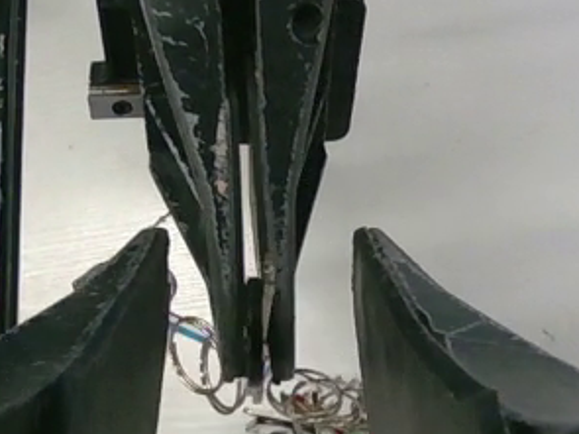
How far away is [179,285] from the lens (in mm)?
461

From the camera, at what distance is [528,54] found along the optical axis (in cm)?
48.3

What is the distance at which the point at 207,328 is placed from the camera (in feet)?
1.483

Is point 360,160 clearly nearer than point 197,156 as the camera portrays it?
No

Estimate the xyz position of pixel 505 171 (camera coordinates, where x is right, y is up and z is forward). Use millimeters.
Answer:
(129, 28, 462)

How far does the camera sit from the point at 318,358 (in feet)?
1.446

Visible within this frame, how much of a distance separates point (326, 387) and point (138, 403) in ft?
1.109

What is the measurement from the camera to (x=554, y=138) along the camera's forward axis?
465 millimetres

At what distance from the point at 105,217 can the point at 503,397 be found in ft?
1.411

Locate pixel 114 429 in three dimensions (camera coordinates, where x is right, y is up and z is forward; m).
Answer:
(-0.020, -0.025, 0.091)

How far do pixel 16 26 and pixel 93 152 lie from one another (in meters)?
0.120

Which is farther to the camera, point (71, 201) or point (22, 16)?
point (22, 16)

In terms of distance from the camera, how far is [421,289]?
0.111 meters

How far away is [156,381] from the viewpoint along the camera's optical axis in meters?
0.123

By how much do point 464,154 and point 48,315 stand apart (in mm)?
396

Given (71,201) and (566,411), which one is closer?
(566,411)

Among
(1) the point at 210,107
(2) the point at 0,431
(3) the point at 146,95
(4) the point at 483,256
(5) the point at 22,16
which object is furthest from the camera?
(5) the point at 22,16

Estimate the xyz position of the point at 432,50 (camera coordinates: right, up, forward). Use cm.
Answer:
(9.3, 10.8, 49.1)

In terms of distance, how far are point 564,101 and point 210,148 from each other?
35.8cm

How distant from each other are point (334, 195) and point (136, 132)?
0.137m

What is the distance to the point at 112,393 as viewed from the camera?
89 mm

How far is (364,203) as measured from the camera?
0.465m

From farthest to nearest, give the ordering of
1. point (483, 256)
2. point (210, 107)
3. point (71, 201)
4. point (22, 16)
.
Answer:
point (22, 16) > point (71, 201) > point (483, 256) > point (210, 107)
